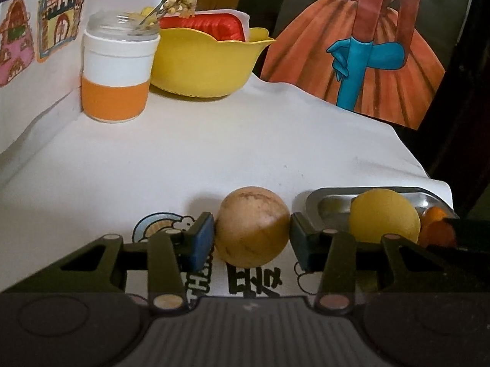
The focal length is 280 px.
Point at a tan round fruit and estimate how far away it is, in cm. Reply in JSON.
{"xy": [252, 226], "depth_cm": 13.5}
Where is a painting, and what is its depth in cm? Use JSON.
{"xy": [363, 20], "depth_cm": 68.8}
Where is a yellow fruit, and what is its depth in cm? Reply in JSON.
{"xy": [384, 216], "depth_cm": 18.9}
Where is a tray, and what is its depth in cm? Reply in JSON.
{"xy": [325, 198], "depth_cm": 24.6}
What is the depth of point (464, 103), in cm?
78.7
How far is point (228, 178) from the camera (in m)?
0.257
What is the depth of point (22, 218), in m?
0.144
